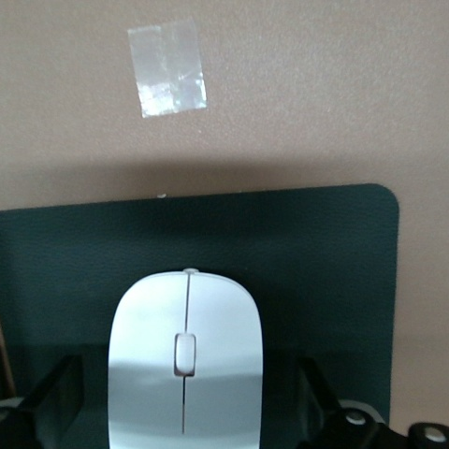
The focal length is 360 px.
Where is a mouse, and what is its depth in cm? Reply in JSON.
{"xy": [185, 353], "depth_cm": 13.6}
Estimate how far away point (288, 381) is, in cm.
15.4
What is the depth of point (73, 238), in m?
0.143
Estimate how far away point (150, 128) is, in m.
0.134
